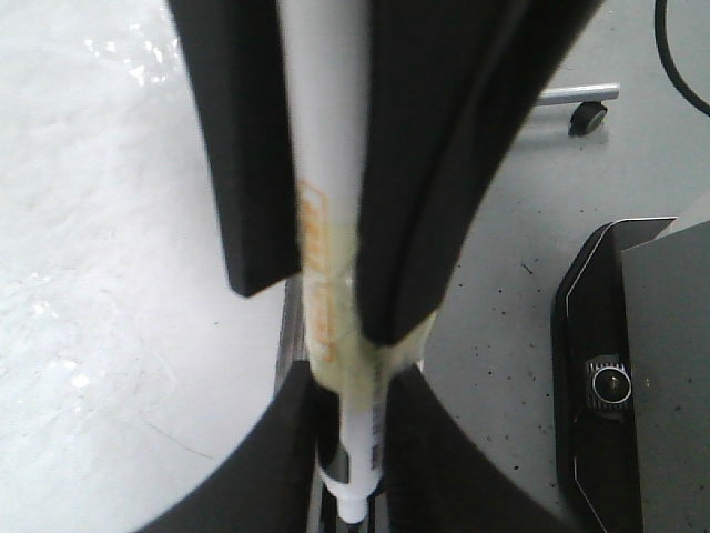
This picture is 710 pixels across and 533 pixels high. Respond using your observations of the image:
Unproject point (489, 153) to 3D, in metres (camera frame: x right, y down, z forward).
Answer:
(0.018, -0.012, 0.075)

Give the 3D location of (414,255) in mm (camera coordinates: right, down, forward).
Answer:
(8, 2, 77)

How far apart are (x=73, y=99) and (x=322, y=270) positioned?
14.2 cm

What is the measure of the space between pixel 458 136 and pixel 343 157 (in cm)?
1.7

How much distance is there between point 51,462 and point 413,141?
158 millimetres

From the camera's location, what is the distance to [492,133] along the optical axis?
7.3 cm

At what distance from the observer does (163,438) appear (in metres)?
0.183

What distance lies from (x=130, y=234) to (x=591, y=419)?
0.871 metres

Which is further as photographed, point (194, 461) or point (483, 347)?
point (483, 347)

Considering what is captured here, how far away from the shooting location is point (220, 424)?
193mm

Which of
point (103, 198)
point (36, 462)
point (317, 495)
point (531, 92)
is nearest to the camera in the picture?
point (531, 92)

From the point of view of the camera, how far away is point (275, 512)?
0.209ft

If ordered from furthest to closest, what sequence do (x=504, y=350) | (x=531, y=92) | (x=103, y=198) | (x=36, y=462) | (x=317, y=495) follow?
1. (x=504, y=350)
2. (x=103, y=198)
3. (x=36, y=462)
4. (x=317, y=495)
5. (x=531, y=92)

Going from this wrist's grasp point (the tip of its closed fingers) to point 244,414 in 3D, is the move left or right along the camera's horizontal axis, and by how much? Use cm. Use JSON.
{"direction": "left", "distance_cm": 3.9}

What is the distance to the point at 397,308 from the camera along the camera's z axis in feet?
0.269

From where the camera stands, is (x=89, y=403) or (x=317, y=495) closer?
(x=317, y=495)

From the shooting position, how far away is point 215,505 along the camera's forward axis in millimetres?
64

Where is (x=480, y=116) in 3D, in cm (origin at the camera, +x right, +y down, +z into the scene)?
(1.6, -1.6, 6.9)

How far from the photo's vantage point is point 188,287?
0.195 meters

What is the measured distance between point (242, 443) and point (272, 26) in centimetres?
5.9

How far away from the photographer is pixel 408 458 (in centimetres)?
8.4

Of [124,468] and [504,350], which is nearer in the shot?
[124,468]

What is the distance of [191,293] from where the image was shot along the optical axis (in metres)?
0.195

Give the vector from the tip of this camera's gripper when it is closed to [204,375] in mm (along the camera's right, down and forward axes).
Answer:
(-53, 13, 77)

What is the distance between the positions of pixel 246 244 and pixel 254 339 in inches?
4.57

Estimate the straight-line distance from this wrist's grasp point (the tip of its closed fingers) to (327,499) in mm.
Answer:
29

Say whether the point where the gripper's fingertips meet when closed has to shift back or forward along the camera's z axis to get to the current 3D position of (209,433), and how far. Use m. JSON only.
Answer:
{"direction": "forward", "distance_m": 0.074}
